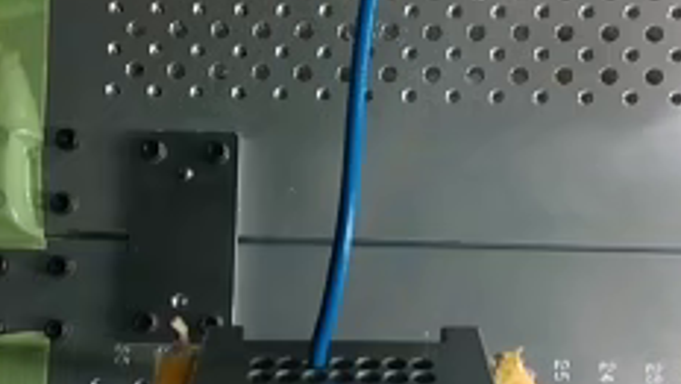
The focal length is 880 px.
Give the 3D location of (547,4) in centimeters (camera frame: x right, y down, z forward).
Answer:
(9.6, -8.6, 41.9)

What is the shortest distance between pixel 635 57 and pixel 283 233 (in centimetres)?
18.2

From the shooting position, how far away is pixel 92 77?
423 millimetres

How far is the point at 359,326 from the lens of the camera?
0.399 meters

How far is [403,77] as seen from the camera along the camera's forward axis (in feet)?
1.363

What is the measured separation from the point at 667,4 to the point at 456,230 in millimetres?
142

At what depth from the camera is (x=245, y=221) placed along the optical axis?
0.409 m

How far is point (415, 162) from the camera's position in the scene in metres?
0.410

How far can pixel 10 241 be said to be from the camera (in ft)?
1.351

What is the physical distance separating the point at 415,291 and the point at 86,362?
0.508ft

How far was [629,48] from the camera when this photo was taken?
1.358ft

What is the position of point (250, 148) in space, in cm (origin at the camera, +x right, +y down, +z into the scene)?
(-4.2, -2.0, 41.4)

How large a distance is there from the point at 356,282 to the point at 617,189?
0.413 feet

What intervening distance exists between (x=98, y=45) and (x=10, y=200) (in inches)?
3.32

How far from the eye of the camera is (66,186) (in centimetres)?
41.5

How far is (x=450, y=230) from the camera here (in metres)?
0.404

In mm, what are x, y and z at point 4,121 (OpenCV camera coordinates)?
(-158, -33, 418)

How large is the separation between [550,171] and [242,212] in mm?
143
